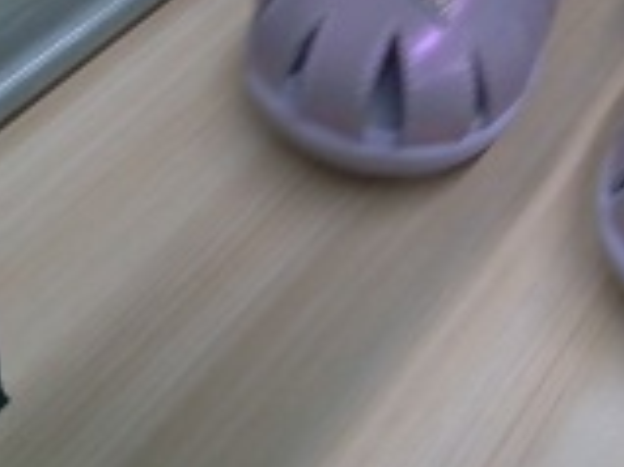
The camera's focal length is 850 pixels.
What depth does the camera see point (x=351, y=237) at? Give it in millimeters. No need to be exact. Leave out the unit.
194

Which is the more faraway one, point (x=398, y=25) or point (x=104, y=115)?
point (x=104, y=115)

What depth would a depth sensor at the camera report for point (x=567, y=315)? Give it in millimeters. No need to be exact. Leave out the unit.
185

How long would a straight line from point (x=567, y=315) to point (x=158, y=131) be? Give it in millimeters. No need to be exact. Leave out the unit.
106

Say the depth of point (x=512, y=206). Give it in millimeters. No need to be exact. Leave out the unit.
200

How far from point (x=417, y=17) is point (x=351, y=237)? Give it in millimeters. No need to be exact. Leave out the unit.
51

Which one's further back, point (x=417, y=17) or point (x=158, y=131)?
point (x=158, y=131)

